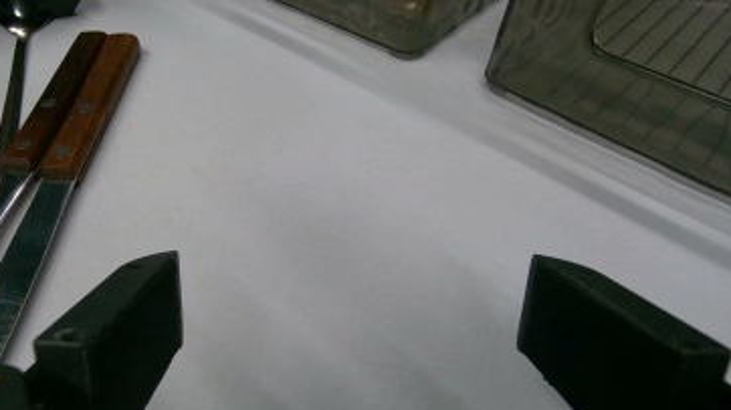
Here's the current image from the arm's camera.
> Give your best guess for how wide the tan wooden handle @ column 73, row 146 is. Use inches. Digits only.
0.6
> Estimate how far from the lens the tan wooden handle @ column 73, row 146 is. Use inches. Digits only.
6.9
